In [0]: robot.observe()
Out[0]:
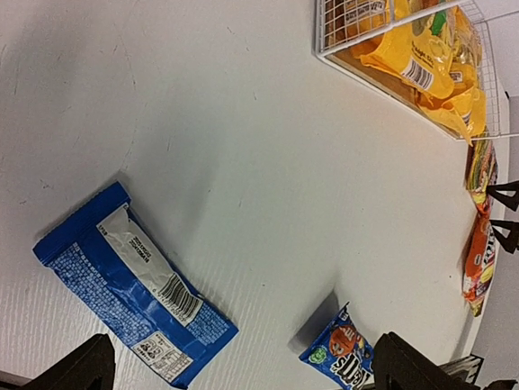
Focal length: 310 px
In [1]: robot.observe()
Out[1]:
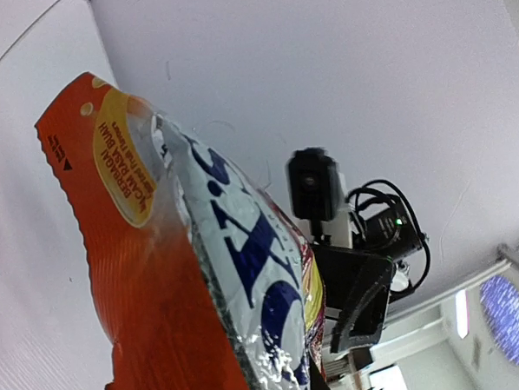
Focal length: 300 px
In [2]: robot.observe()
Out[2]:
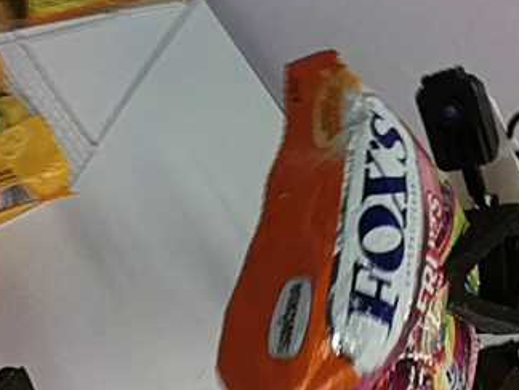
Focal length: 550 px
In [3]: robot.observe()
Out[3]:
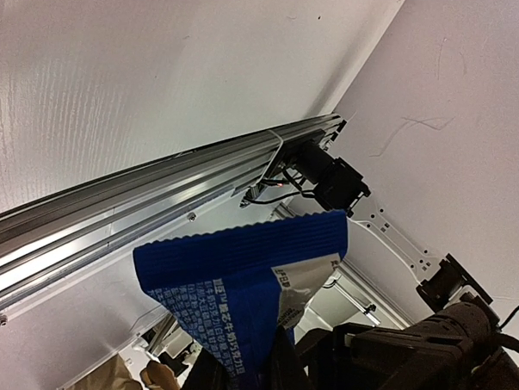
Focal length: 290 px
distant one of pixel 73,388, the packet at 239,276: pixel 73,388
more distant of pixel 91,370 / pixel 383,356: pixel 91,370
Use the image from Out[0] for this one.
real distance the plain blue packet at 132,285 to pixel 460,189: 478mm
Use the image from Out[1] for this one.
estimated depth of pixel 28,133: 289mm
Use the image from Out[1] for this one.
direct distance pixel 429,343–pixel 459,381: 1034mm
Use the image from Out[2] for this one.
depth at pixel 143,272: 521mm
